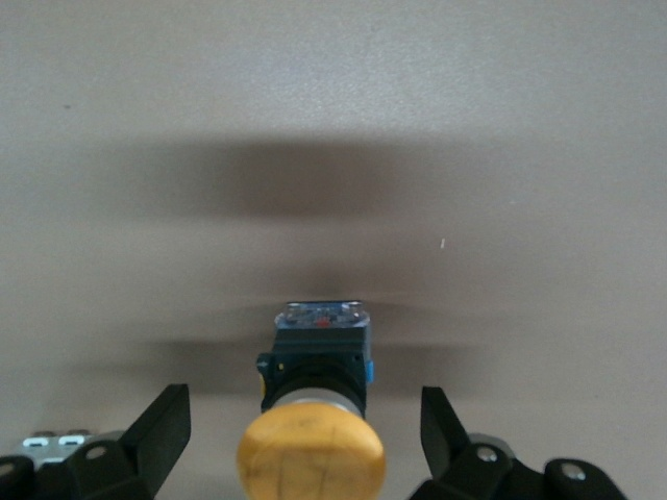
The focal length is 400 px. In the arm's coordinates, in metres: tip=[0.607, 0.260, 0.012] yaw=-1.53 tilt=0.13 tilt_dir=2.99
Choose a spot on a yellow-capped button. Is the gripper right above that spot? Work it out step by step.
Yellow-capped button: pixel (311, 449)
Going straight down, the gripper lands at: (311, 381)
Offset right in the image ≈ 0.006 m
Offset up in the image ≈ 0.029 m, after correcting for the viewing angle (in raw pixels, the point is below the landing spot)
Image right, in the arm's axes = (cos(yaw), sin(yaw)) = (cos(-1.53), sin(-1.53)) = (0.041, -0.999)
Image up, in the arm's axes = (-sin(yaw), cos(yaw)) = (0.999, 0.041)
Move = offset right * image right + offset up * image up = 0.006 * (0.041, -0.999) + 0.029 * (0.999, 0.041) = (0.029, -0.005) m
Goal = tip + move = (0.607, 0.260) + (0.029, -0.005) = (0.636, 0.255) m
Length of the move = sqrt(0.029^2 + (-0.005)^2) = 0.029 m
Lined up (within 0.02 m)? 0.029 >= 0.02, so no
